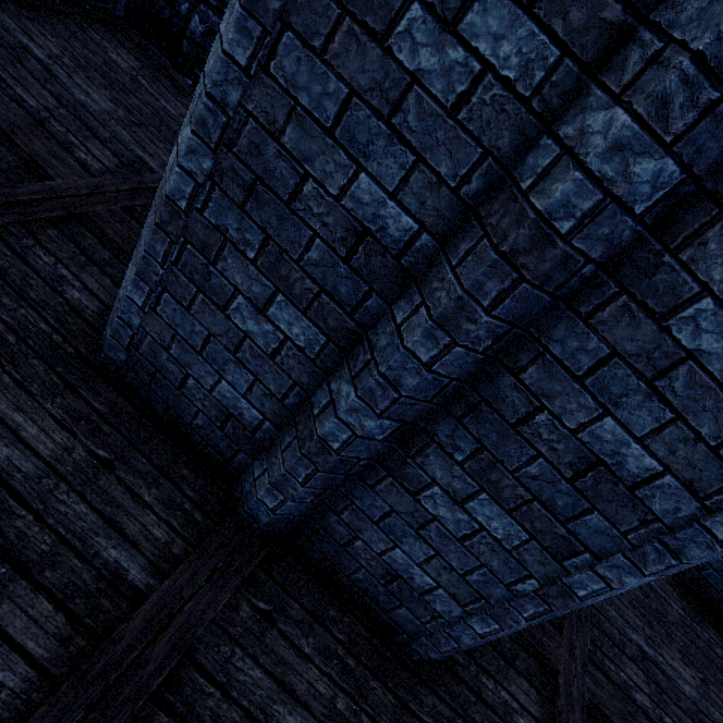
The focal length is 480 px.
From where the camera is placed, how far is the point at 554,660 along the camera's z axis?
398 centimetres

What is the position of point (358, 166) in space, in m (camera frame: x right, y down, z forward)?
(-0.01, -0.82, 2.13)

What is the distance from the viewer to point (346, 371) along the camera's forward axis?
97.2 inches

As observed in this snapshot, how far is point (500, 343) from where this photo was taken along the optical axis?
210 centimetres

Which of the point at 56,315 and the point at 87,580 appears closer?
the point at 87,580

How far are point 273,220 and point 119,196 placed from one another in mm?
2905

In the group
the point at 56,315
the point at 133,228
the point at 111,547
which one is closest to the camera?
the point at 111,547

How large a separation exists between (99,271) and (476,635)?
12.6 feet

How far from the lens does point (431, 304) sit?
6.77 feet

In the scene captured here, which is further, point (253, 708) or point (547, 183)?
point (253, 708)

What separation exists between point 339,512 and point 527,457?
127 centimetres

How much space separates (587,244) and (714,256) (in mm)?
441

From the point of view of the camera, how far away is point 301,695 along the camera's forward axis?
2655mm

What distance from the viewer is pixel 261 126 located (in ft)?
7.37

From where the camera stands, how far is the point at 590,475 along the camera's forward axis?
2.21m

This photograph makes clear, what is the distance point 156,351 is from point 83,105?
143 inches

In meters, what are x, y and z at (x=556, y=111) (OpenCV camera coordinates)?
(0.69, -0.87, 1.77)

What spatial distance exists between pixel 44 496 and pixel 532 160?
289 centimetres

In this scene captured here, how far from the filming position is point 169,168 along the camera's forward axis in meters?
2.64

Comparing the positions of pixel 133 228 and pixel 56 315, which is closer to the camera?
pixel 56 315

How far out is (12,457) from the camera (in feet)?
8.60

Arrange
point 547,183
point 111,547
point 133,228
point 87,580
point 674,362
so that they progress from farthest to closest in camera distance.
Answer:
point 133,228 > point 111,547 > point 87,580 > point 674,362 > point 547,183

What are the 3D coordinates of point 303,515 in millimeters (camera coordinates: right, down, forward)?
(-384, 1023, 3073)
